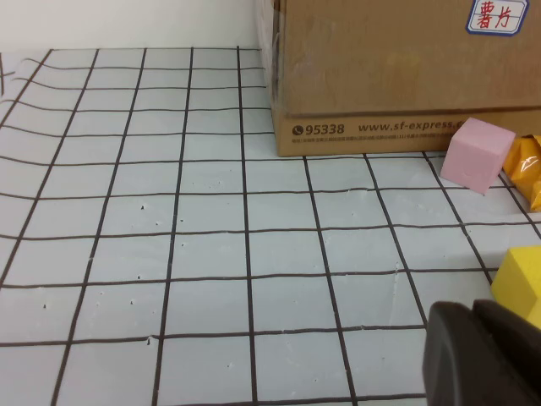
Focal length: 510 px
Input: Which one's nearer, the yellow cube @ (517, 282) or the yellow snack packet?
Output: The yellow cube.
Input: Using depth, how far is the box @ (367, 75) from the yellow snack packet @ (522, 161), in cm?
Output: 13.0 cm.
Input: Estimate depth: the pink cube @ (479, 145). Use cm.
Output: 35.7 cm.
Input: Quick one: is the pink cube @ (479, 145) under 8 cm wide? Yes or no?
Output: Yes.
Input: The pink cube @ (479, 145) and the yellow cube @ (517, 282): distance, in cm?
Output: 11.7 cm.
